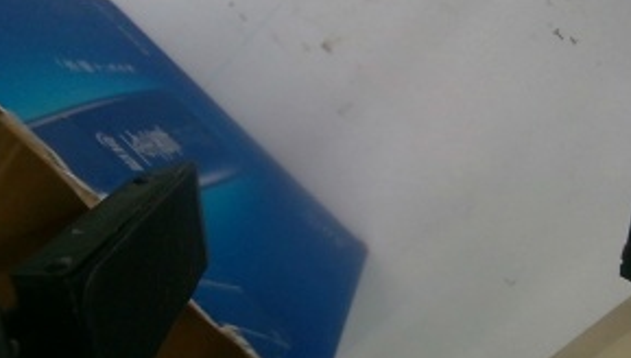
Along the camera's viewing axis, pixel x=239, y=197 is 9.8 in out.
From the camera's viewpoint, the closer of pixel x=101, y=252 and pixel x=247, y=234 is pixel x=101, y=252.
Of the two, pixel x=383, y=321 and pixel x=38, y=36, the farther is pixel x=383, y=321.
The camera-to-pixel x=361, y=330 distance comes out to 13.5 in.
